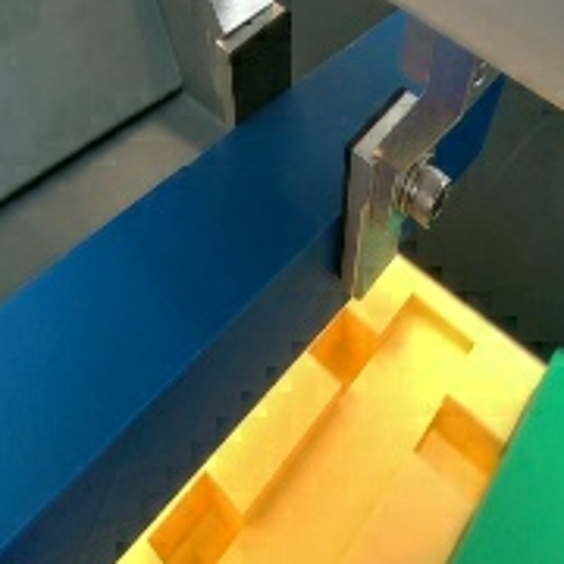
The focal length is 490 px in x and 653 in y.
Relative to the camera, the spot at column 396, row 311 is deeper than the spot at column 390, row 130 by 0.163 metres.
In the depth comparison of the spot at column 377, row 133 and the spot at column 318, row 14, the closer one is the spot at column 377, row 133.
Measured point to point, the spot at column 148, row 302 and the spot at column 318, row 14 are 0.309 metres apart.
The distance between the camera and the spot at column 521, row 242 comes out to 0.311 metres.
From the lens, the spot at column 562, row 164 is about 0.283 metres away.
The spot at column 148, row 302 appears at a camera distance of 0.101 metres.
